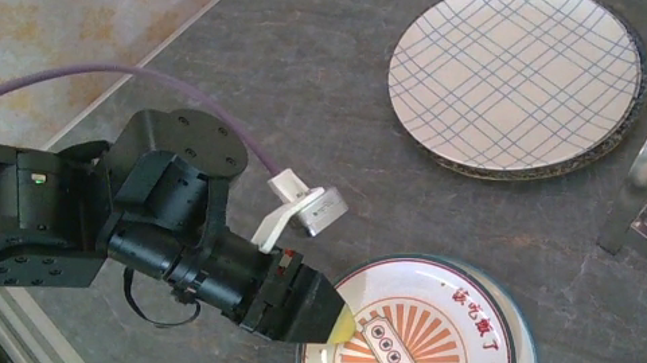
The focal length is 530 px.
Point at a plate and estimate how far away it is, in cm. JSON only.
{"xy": [517, 77], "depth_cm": 55.2}
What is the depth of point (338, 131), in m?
0.59
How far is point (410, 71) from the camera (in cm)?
57.3
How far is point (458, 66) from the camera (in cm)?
57.0
